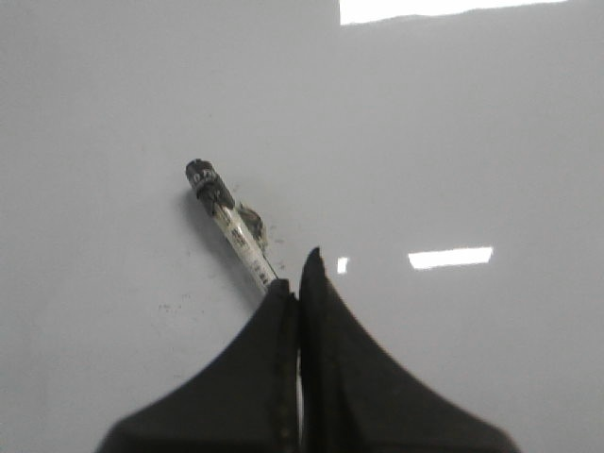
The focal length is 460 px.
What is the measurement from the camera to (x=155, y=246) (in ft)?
1.108

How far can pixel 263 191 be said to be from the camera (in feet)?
1.135

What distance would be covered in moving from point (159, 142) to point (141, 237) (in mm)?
73

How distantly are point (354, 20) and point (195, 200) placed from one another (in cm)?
18.8

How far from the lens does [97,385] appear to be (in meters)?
0.320

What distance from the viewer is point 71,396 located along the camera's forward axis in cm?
31.8

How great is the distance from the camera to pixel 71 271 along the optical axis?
33.4cm

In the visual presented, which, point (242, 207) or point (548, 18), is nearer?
point (242, 207)

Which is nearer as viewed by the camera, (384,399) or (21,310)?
(384,399)

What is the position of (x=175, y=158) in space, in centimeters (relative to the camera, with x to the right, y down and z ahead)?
(-9.7, -3.6, 35.1)

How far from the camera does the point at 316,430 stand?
84 millimetres

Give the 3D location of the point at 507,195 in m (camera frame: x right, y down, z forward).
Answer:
(0.151, -0.007, 0.344)

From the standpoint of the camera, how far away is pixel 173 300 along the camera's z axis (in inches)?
13.02

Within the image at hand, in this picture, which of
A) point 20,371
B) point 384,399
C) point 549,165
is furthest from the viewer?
point 549,165

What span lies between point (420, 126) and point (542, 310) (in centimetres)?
15.8

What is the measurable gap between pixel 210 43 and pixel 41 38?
0.437 feet

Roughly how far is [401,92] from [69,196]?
26.2 centimetres

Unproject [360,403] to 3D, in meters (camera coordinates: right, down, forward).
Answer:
(0.008, 0.028, 0.067)

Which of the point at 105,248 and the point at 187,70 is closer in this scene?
the point at 105,248

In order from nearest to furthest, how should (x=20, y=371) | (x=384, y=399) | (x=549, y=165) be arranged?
1. (x=384, y=399)
2. (x=20, y=371)
3. (x=549, y=165)

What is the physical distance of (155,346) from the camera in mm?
325

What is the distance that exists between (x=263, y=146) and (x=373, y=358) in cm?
28.1

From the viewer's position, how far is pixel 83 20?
0.370 metres
